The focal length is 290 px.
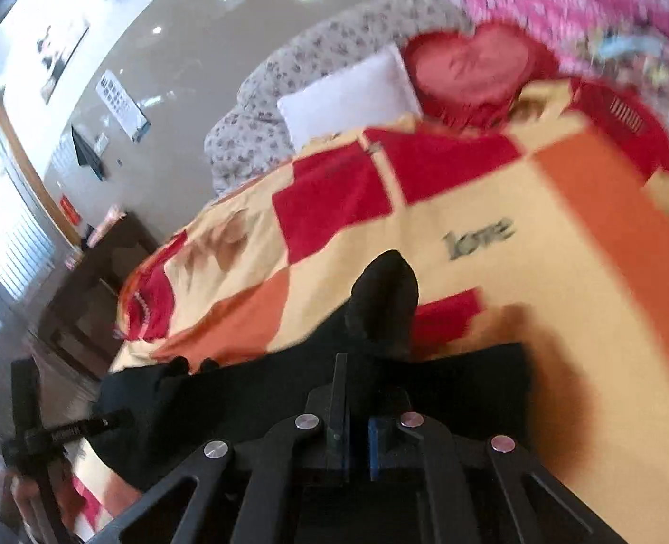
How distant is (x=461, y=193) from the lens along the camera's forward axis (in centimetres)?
23.6

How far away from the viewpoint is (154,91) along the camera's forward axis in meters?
1.09

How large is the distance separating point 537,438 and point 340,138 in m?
0.53

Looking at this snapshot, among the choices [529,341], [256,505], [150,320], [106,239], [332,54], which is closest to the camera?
[256,505]

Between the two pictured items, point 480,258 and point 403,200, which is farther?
point 403,200

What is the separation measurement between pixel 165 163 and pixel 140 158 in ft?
0.68

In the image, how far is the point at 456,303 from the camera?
18.6 centimetres

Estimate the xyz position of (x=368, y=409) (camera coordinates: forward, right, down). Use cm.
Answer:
(8.9, 1.1, 4.6)

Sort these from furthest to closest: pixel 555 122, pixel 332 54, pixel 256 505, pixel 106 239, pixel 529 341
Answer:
pixel 106 239 → pixel 332 54 → pixel 555 122 → pixel 529 341 → pixel 256 505

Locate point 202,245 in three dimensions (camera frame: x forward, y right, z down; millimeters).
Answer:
(392, -191, -39)

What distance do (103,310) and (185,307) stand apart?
7.480 ft

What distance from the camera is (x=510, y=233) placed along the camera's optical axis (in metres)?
0.19

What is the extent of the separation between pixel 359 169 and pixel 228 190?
877 millimetres

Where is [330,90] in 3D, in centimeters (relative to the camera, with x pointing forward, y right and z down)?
(72.3, -1.7, -51.7)

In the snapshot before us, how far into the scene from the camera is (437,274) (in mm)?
214

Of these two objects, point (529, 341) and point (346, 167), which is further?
point (346, 167)

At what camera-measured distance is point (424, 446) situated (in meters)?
0.07

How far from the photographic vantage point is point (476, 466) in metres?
0.06

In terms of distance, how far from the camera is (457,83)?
59.1cm

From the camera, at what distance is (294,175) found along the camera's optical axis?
47.4cm

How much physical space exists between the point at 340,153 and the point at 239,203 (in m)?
0.20

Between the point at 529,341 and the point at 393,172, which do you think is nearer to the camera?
the point at 529,341

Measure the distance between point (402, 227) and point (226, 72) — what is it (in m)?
1.26
